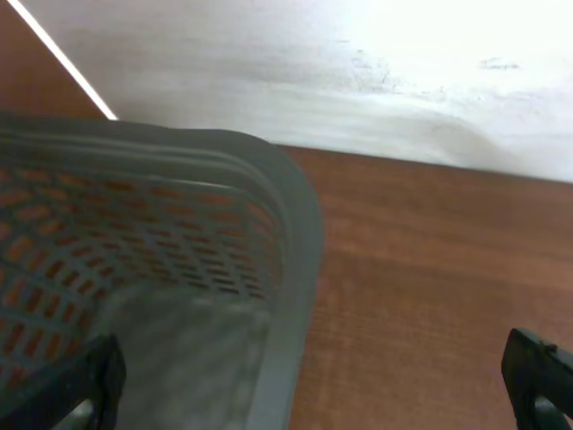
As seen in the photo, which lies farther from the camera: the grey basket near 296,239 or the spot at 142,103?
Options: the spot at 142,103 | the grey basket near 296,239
the spot at 142,103
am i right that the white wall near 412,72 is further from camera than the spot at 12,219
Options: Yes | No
Yes
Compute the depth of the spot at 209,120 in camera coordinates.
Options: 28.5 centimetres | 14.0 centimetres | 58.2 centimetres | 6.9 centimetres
58.2 centimetres
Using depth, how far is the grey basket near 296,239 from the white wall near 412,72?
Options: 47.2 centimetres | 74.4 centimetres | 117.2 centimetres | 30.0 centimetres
30.0 centimetres
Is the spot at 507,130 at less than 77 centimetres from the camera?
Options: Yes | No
Yes
